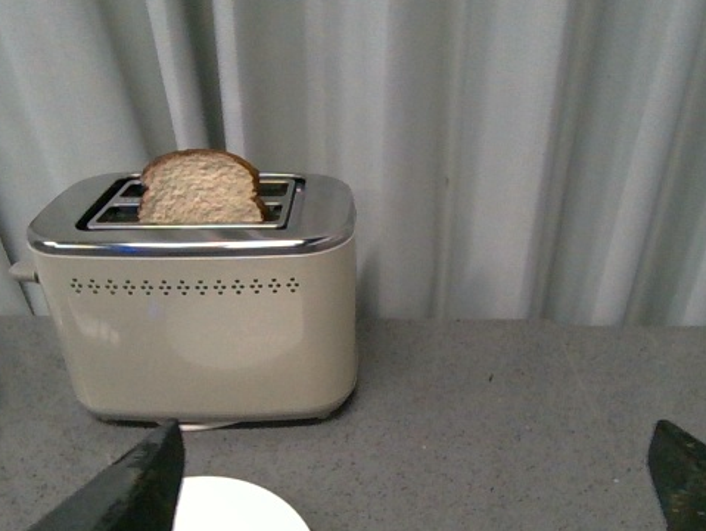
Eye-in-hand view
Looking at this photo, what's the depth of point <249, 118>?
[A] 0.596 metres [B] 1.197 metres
[A] 0.596 metres

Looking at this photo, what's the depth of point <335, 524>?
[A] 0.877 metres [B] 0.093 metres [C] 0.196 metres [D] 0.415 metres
[D] 0.415 metres

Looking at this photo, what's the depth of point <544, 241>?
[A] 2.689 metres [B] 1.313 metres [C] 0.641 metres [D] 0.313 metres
[C] 0.641 metres

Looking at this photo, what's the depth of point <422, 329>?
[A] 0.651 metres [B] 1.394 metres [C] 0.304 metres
[A] 0.651 metres

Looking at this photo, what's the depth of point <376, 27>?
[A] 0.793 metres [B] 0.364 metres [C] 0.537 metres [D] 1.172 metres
[C] 0.537 metres

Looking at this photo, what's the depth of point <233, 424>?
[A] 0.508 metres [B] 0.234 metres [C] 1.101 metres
[A] 0.508 metres

